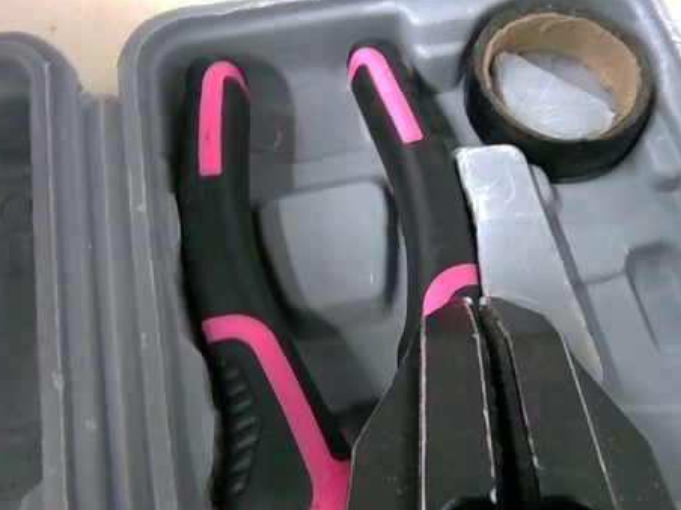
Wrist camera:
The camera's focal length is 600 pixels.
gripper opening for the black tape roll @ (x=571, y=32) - 3.9 cm
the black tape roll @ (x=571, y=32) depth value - 13.2 cm
